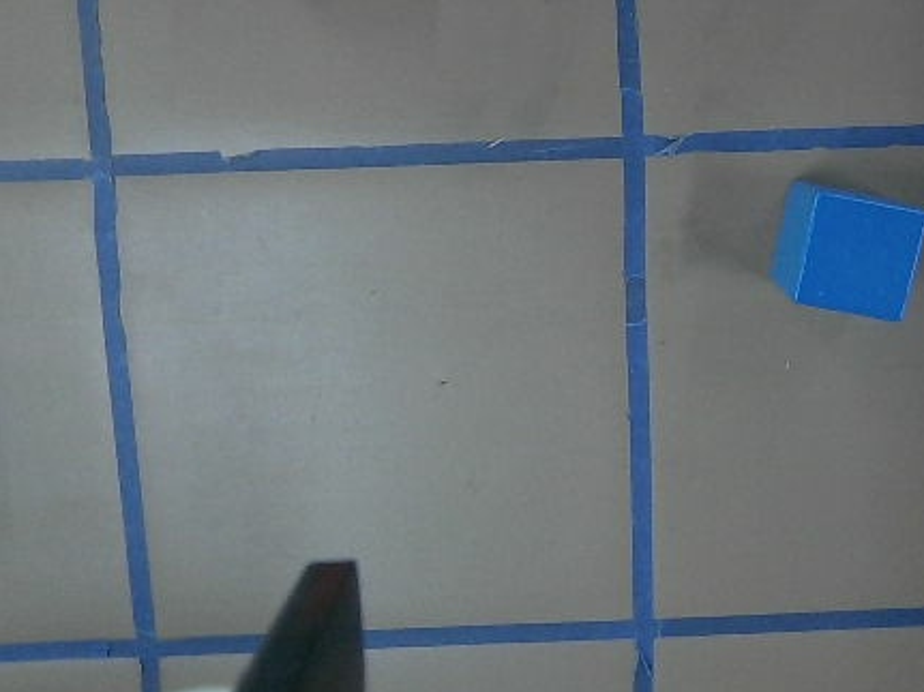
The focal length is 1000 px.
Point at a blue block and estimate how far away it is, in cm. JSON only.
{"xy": [847, 256], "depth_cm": 41.9}
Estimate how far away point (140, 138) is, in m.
0.458
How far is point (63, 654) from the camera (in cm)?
49.0
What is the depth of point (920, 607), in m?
0.494
